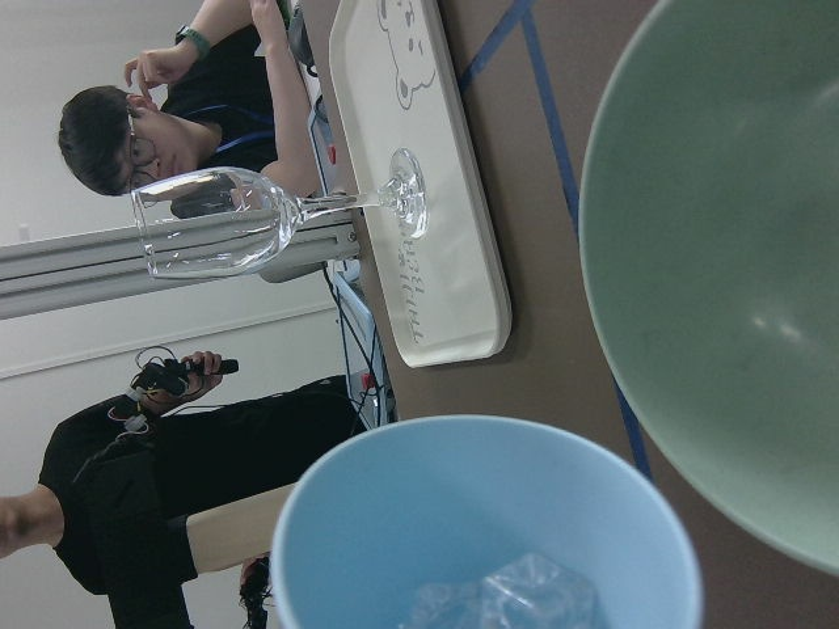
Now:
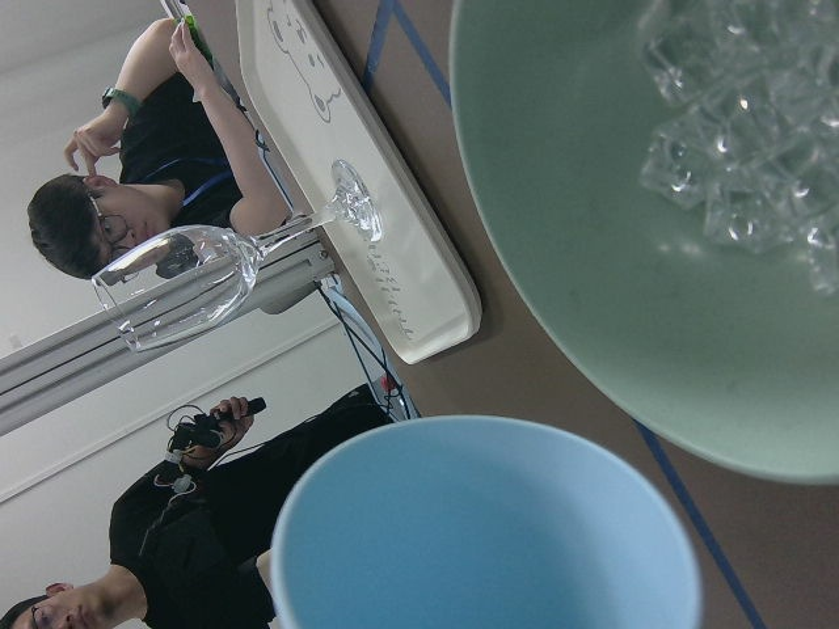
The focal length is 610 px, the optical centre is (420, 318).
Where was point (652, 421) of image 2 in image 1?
[702, 482]
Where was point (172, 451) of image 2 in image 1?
[134, 388]
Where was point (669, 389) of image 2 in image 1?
[724, 456]
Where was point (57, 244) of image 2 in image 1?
[81, 150]
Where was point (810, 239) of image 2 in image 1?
out of view
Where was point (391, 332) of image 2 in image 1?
[399, 330]
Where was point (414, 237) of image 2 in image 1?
[460, 244]
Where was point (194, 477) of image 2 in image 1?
[148, 420]
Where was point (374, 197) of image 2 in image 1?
[429, 194]
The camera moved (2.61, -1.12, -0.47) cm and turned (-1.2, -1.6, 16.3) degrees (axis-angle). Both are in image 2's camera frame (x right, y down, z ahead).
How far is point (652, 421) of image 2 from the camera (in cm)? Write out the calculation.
In image 1: (702, 482)
Lens distortion: small
Without the rotation = (702, 482) rotated by (1.2, 1.6, -16.3) degrees = (755, 382)
Disparity in x = 755 - 652 = 103 px
Pixels from centre = 755 - 420 = 335 px
Depth = (focal length * move right - pixels from centre * move ahead) / disparity = (610 * 2.61 - 335 * (-0.47)) / 103 = (1592.1 - (-157.45)) / 103 = 1749.55 / 103 = 17.0 cm
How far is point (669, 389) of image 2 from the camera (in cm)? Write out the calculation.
In image 1: (724, 456)
Lens distortion: small
Without the rotation = (724, 456) rotated by (1.2, 1.6, -16.3) degrees = (770, 351)
Disparity in x = 770 - 669 = 101 px
Pixels from centre = 770 - 420 = 350 px
Depth = (focal length * move right - pixels from centre * move ahead) / disparity = (610 * 2.61 - 350 * (-0.47)) / 101 = (1592.1 - (-164.5)) / 101 = 1756.6 / 101 = 17.4 cm
